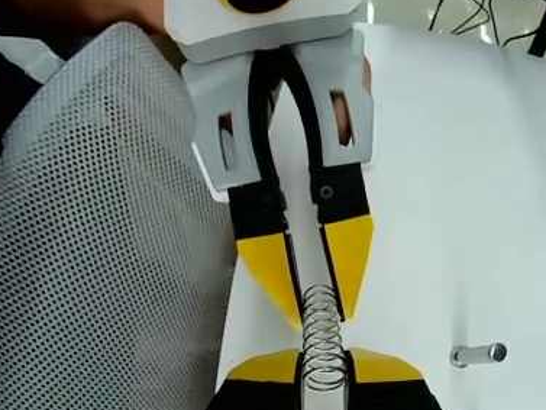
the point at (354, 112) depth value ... 11.9cm
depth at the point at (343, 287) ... 12.1cm
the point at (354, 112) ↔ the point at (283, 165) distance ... 15.8cm
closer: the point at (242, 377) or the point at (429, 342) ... the point at (242, 377)
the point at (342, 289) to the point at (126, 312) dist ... 15.0cm
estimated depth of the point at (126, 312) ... 18.5cm
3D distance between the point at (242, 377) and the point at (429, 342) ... 15.9cm
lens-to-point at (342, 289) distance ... 12.1cm
